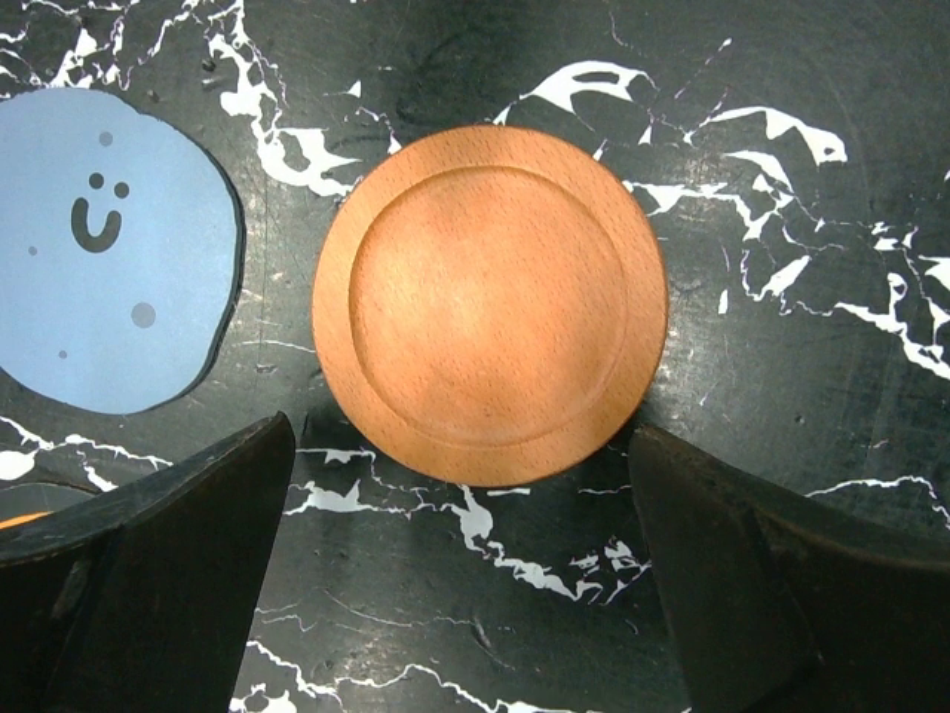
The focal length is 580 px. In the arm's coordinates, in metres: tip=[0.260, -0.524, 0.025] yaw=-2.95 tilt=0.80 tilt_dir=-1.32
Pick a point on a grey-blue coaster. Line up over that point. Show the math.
Grey-blue coaster: pixel (123, 230)
Where the gripper would land: (457, 434)
Offset right in the image ≈ -0.092 m
Offset up in the image ≈ 0.053 m
Image right, in the arm's axes = (cos(yaw), sin(yaw)) = (cos(-2.95), sin(-2.95)) = (-0.982, -0.190)
Image up, in the arm's axes = (-sin(yaw), cos(yaw)) = (0.190, -0.982)
Move = offset right × image right + offset up × image up = -0.092 × (-0.982, -0.190) + 0.053 × (0.190, -0.982) = (0.100, -0.035) m
New position = tip + move = (0.260, -0.524) + (0.100, -0.035) = (0.360, -0.559) m
Distance to move = √(0.100² + (-0.035)²) = 0.106 m
Lined up to begin with (within 0.02 m)? 0.106 ≥ 0.02, so no
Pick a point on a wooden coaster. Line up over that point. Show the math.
Wooden coaster: pixel (490, 290)
Where the gripper would land: (457, 434)
Offset right in the image ≈ 0.008 m
Offset up in the image ≈ 0.036 m
Image right, in the arm's axes = (cos(yaw), sin(yaw)) = (cos(-2.95), sin(-2.95)) = (-0.982, -0.190)
Image up, in the arm's axes = (-sin(yaw), cos(yaw)) = (0.190, -0.982)
Move = offset right × image right + offset up × image up = 0.008 × (-0.982, -0.190) + 0.036 × (0.190, -0.982) = (-0.001, -0.037) m
New position = tip + move = (0.260, -0.524) + (-0.001, -0.037) = (0.259, -0.561) m
Distance to move = √((-0.001)² + (-0.037)²) = 0.037 m
Lined up to begin with (within 0.02 m)? 0.037 ≥ 0.02, so no
